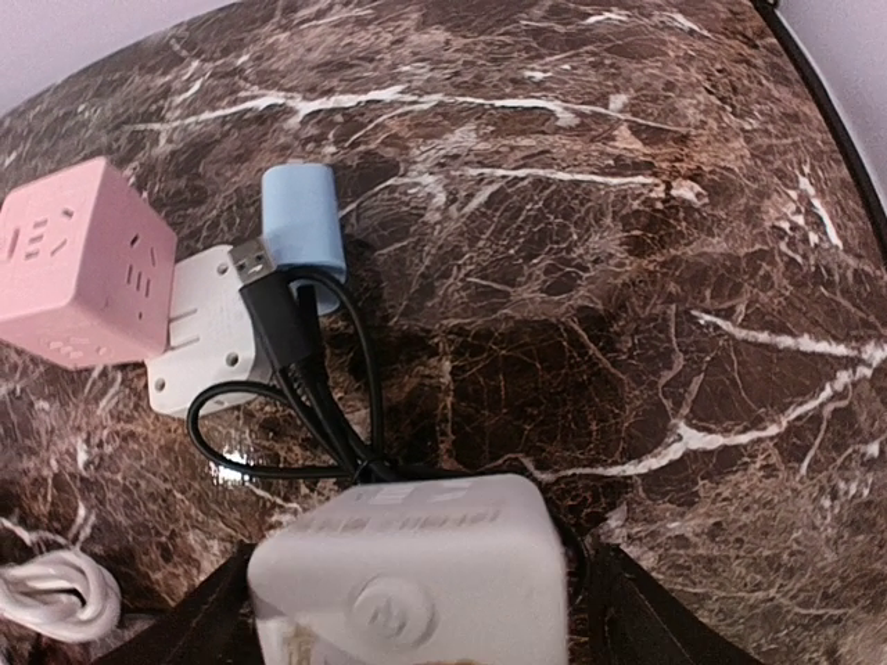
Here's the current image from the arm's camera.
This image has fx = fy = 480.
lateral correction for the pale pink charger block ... Left.
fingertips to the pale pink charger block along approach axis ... 61 mm.
